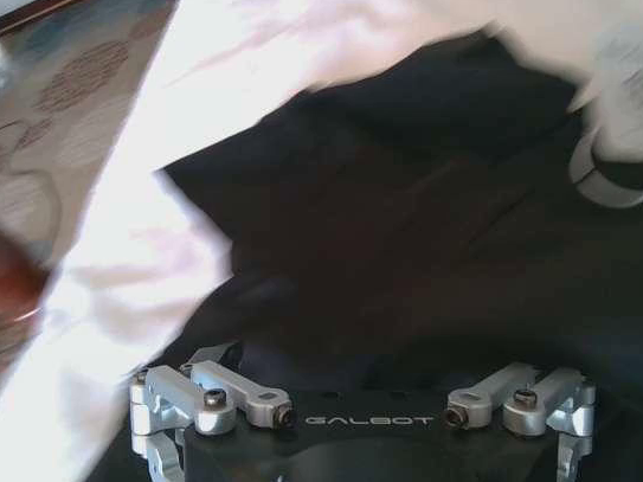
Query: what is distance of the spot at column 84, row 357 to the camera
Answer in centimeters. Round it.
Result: Maybe 33 cm.
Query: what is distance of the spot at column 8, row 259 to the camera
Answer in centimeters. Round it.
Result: Maybe 52 cm.
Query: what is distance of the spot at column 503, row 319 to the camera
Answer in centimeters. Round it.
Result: Maybe 18 cm.
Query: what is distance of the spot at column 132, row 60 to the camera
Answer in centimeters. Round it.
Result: Maybe 227 cm.
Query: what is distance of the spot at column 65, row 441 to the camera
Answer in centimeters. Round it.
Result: Maybe 29 cm.
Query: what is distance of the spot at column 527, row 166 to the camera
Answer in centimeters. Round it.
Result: Maybe 24 cm.
